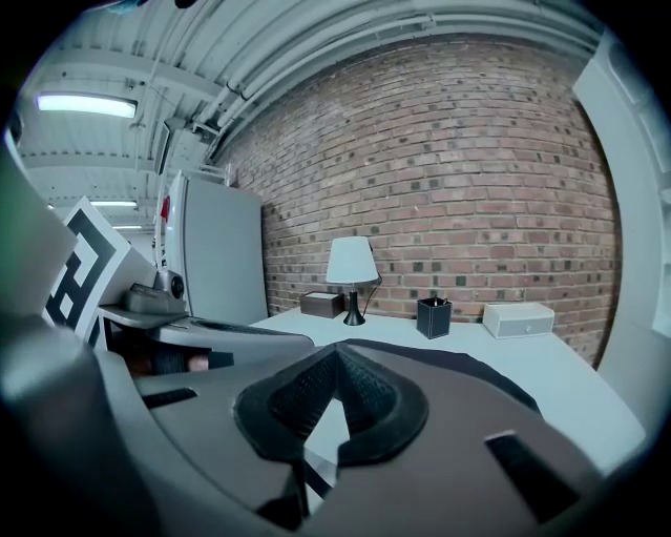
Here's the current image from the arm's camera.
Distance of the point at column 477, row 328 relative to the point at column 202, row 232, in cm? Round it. 136 cm
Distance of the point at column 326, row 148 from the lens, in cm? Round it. 80 cm
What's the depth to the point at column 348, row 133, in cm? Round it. 72 cm
